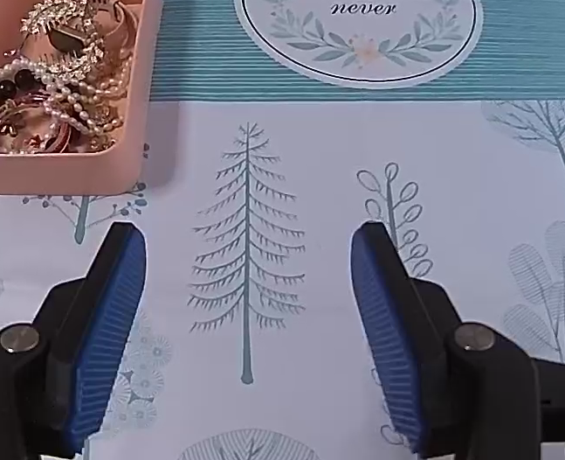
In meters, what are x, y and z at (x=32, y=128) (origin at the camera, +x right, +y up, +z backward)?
(-0.173, 0.063, -0.339)

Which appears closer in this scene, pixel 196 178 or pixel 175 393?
pixel 175 393

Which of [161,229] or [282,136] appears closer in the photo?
[161,229]

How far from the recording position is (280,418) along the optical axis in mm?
269

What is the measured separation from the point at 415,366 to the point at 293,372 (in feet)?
0.675

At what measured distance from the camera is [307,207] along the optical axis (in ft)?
1.055

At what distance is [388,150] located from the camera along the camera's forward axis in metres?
0.339

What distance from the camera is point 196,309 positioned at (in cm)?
29.3

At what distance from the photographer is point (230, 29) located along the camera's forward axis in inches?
15.14

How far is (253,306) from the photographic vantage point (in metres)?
0.295

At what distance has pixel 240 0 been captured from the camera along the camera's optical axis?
1.310 ft

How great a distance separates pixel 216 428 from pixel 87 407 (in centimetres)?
20.1

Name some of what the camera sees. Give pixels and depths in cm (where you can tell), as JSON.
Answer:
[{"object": "tree-print cloth", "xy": [265, 239], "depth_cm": 31.2}, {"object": "pink rectangular tray", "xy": [136, 29]}]

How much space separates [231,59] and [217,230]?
0.441 feet

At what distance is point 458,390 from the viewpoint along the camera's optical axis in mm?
78

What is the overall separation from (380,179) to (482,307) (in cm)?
10.2

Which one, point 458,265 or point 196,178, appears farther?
point 196,178

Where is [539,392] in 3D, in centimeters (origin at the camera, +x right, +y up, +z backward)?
(3.8, -2.6, -7.2)
